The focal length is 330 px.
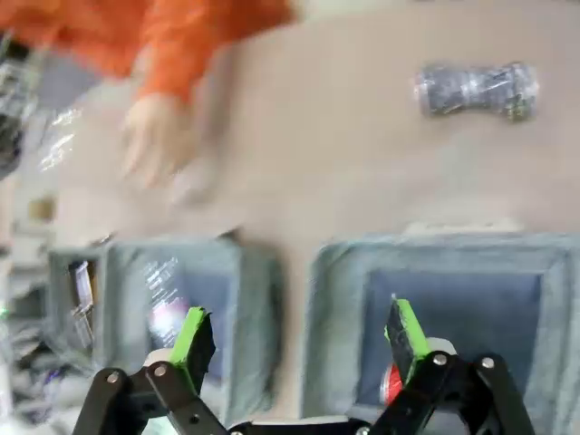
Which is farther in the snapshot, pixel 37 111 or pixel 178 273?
pixel 37 111

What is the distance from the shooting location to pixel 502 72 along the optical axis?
0.26 meters

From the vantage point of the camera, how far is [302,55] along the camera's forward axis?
1.411 feet

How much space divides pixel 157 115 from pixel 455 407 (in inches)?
16.26

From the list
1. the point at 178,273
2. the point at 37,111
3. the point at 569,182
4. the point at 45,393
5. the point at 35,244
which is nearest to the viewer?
the point at 569,182

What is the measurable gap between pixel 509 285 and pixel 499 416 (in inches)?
10.86

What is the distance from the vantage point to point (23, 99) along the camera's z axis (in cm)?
306.3

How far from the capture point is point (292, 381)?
394 mm

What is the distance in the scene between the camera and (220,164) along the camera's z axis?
0.48 m

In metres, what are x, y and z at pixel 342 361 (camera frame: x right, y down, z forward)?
(0.059, 0.156, 0.353)

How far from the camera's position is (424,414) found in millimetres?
73

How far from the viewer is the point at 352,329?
354 mm

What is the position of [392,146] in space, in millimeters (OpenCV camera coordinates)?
(118, -91, 362)

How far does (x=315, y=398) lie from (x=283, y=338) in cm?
9.3

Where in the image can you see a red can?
(391, 381)

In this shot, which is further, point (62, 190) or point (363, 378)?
point (62, 190)

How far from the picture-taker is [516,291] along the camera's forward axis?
279 mm

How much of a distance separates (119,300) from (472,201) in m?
0.54
